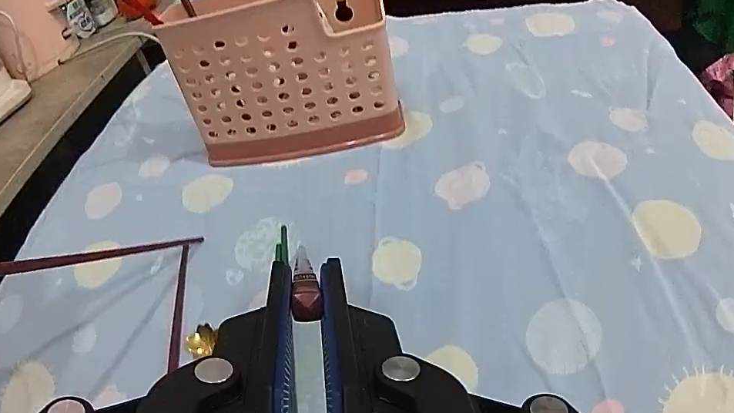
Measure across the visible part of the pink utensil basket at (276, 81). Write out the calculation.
Physical size ~ 17.8 cm
Edges: (182, 91), (388, 45)
Apparent size = sqrt((388 - 182)**2 + (91 - 45)**2) = 211 px
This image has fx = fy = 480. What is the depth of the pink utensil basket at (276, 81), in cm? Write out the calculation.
Depth = focal length * physical size / apparent size = 480 * 17.8 / 211 = 40.5 cm
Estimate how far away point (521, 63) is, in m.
0.445
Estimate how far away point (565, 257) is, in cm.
26.7
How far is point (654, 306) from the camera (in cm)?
21.8
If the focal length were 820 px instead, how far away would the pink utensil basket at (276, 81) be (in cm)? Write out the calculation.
Depth = focal length * physical size / apparent size = 820 * 17.8 / 211 = 69.2 cm
